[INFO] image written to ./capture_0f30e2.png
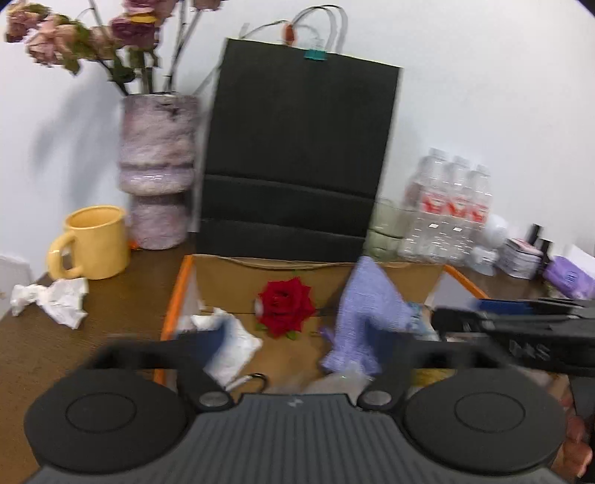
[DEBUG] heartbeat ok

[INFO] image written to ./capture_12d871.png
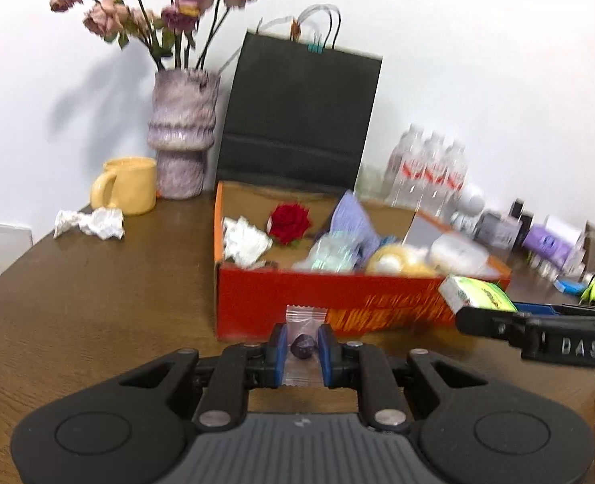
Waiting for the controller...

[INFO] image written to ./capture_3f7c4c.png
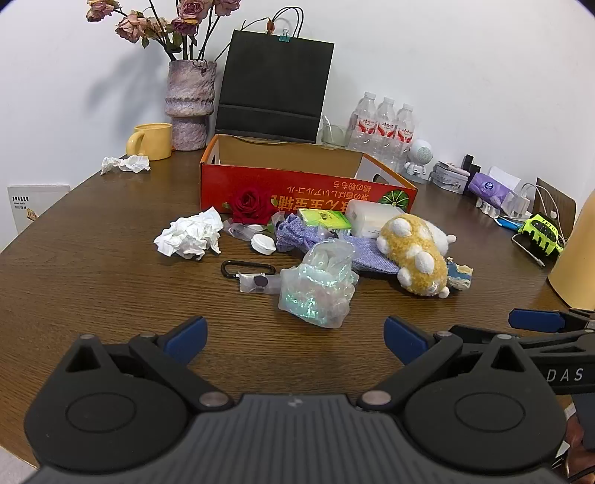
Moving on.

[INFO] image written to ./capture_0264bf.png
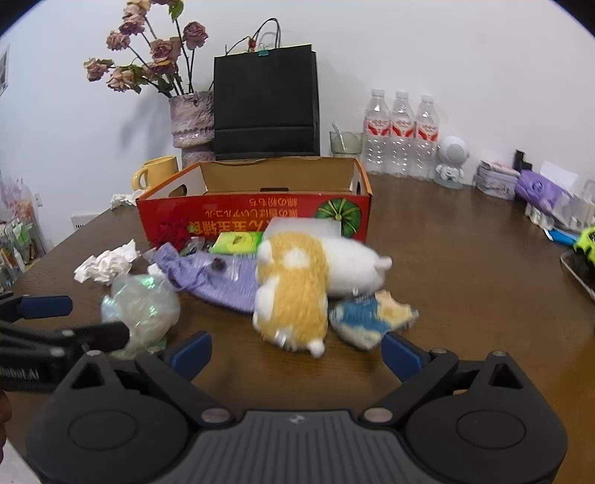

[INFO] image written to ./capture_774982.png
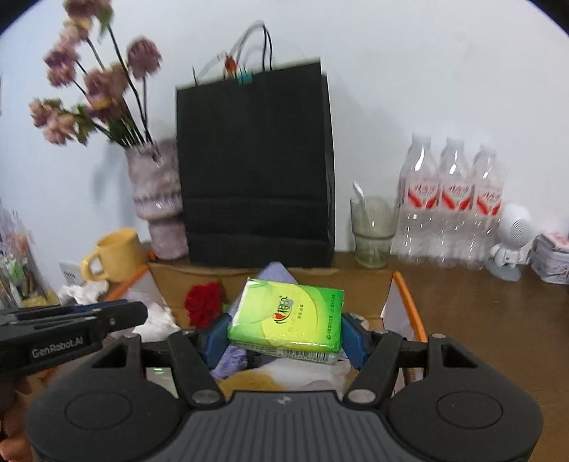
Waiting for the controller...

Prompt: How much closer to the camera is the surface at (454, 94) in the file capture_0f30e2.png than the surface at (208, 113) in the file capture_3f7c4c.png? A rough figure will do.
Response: 8 inches

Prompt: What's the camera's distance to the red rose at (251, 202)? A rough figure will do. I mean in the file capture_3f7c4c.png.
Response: 13 inches

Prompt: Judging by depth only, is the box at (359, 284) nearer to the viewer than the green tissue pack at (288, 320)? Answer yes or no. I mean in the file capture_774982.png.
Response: no

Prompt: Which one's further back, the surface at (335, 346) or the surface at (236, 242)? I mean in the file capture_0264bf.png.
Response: the surface at (236, 242)

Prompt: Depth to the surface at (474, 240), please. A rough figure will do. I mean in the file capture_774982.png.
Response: 15 inches

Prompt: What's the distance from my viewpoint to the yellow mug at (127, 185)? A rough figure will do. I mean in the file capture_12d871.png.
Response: 16 inches

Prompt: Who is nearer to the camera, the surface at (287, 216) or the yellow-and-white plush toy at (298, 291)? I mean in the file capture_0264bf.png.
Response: the yellow-and-white plush toy at (298, 291)

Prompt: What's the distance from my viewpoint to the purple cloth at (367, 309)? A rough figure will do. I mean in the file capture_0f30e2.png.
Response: 10 inches

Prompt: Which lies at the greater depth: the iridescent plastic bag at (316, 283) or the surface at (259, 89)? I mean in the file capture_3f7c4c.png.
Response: the surface at (259, 89)

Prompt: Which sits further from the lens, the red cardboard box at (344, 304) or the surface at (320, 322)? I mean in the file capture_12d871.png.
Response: the red cardboard box at (344, 304)

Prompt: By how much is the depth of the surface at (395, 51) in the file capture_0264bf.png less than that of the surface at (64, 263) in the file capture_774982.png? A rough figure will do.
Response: 16 inches

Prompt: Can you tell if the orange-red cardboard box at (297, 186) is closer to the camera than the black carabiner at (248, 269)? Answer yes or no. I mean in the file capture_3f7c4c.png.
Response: no

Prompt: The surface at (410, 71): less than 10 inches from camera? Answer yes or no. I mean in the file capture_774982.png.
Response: no

